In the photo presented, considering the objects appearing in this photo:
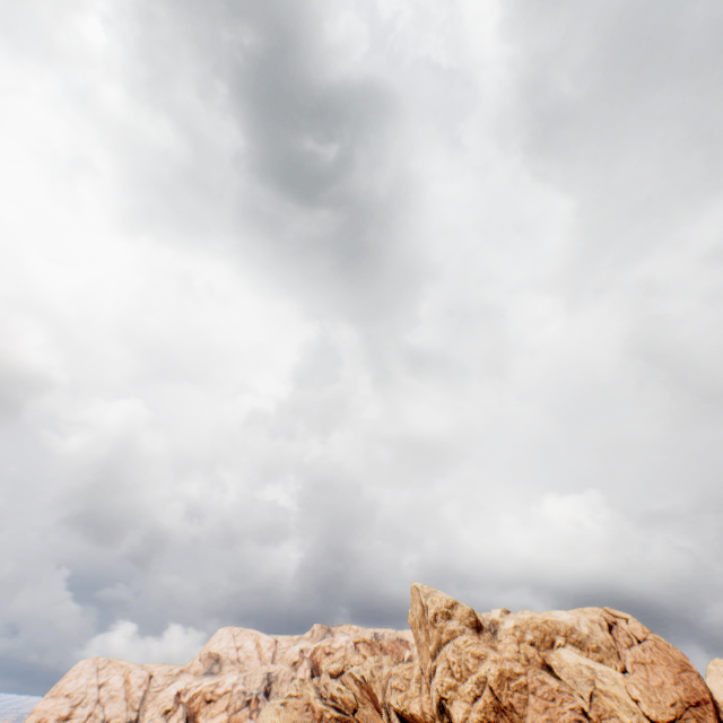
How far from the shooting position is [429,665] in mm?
61000

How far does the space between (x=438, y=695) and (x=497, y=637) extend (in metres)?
17.0

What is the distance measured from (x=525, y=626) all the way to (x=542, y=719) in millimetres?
16646

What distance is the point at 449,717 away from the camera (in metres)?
52.6

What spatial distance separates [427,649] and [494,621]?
13.5m

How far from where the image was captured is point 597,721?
50156mm

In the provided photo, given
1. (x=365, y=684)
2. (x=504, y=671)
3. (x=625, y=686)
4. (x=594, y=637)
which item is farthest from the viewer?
(x=365, y=684)

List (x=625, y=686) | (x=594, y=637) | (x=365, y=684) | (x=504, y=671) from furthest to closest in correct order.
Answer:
1. (x=365, y=684)
2. (x=594, y=637)
3. (x=625, y=686)
4. (x=504, y=671)

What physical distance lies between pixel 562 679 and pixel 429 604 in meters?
22.0

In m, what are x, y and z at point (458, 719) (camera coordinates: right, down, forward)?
(13.48, 49.92, 50.47)

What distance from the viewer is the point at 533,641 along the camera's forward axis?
206ft

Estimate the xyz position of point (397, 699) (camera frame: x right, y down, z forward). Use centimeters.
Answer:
(679, 6458, 6900)

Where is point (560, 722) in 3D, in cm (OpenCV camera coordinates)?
(2656, 4808, 4816)

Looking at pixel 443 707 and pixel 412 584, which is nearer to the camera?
pixel 443 707

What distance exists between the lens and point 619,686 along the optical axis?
55969mm

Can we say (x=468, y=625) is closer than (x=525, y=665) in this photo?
No

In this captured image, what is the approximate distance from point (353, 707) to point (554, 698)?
5016 cm

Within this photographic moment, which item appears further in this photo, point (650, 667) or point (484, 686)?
point (650, 667)

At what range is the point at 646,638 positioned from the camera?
60844mm

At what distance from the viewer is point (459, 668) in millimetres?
55281

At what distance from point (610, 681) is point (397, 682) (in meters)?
38.1

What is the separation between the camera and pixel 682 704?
5216 cm

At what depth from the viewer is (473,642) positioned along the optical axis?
58.8 m
